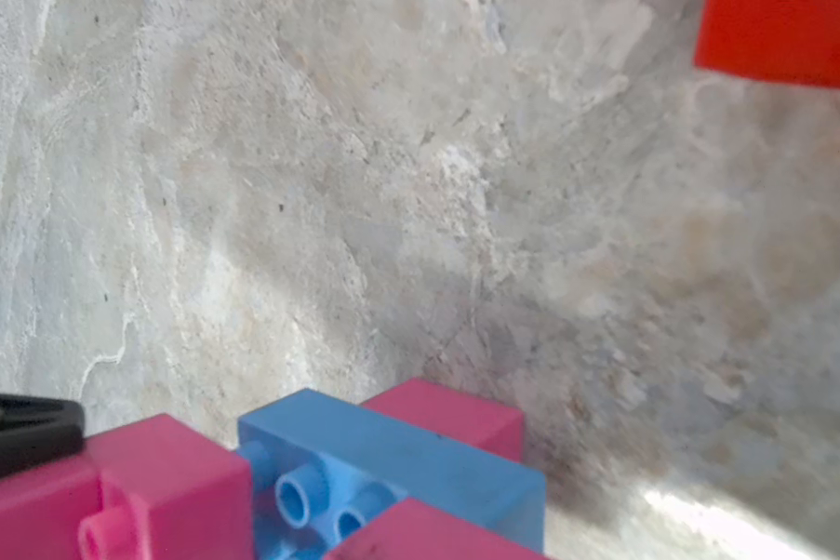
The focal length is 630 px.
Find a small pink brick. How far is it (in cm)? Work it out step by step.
Location: (481, 422)
Endpoints: (388, 390), (524, 438)
Apparent span = sqrt((524 - 388)**2 + (438 - 390)**2) = 144 px
True span ~ 3.2 cm
Distance from the camera = focal length * true span / apparent span = 630 * 3.2 / 144 = 14.0 cm
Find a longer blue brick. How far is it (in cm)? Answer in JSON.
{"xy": [332, 457], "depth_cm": 11.4}
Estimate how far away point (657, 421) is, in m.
0.116
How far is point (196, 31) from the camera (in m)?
0.178
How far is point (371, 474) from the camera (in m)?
0.109
